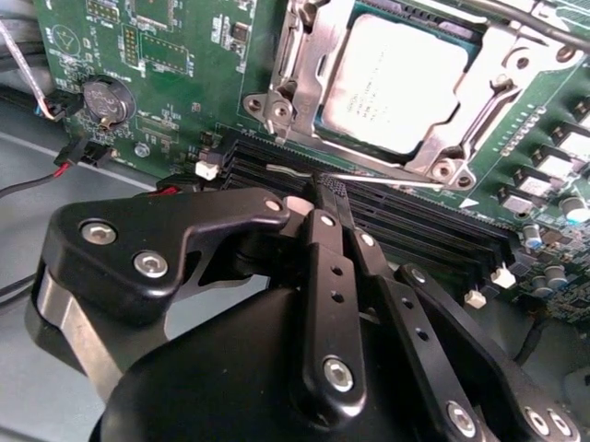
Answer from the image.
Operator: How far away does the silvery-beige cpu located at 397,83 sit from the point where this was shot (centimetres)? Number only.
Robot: 12.5
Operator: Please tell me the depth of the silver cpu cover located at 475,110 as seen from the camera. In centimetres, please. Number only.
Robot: 12.7
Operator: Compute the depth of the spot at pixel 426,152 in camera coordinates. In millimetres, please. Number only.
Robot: 142
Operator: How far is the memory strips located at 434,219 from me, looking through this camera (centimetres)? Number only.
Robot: 16.9
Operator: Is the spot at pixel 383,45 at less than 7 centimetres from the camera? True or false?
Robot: false
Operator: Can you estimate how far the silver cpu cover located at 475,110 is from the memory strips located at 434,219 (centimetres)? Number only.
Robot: 5.7
